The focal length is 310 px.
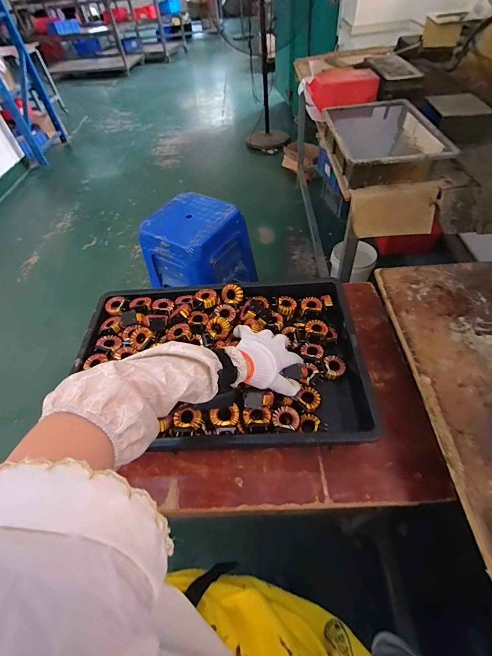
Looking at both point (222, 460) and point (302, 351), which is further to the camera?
point (302, 351)

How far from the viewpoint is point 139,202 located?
253.9cm

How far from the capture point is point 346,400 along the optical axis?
58.5cm

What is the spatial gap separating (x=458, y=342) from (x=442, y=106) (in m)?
0.964

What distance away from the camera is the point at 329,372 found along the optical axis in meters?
0.615

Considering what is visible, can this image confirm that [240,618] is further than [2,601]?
Yes

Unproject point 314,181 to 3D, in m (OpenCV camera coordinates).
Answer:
(0.533, -1.130, 2.414)

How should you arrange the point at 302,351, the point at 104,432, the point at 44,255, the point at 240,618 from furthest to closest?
the point at 44,255
the point at 302,351
the point at 240,618
the point at 104,432

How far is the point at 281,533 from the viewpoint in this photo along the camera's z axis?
99.0 centimetres

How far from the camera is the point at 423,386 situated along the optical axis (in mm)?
505

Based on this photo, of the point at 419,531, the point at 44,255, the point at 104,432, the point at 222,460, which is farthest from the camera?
the point at 44,255

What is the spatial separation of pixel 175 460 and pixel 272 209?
229.0cm

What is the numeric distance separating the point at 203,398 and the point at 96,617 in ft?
1.022

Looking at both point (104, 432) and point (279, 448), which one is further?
point (279, 448)

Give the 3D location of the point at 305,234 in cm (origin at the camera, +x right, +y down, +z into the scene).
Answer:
(40.1, -62.7, 209.7)

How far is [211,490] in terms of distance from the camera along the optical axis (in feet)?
1.720

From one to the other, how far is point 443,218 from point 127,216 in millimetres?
2213

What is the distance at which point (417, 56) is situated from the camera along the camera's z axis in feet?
5.116

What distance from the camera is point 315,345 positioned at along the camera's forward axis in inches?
25.86

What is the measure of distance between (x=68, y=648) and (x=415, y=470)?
1.775 ft

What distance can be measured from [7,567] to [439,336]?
63.7 centimetres

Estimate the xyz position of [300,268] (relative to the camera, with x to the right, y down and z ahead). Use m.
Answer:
(0.333, -0.365, 1.918)

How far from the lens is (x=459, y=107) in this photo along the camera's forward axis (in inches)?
40.76
